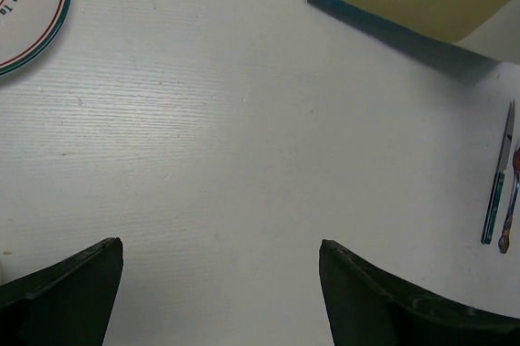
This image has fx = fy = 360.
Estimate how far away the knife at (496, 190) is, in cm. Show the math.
Physical span: about 22.9 cm
Edge pixels: (485, 242), (515, 104)
Span in the image = sqrt((515 - 485)^2 + (242 - 104)^2) = 141 px
Distance from the camera = focal length * physical span / span in the image = 360 * 22.9 / 141 = 58.5 cm
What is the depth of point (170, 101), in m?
0.365
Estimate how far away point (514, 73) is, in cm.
56.5
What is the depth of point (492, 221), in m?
0.564
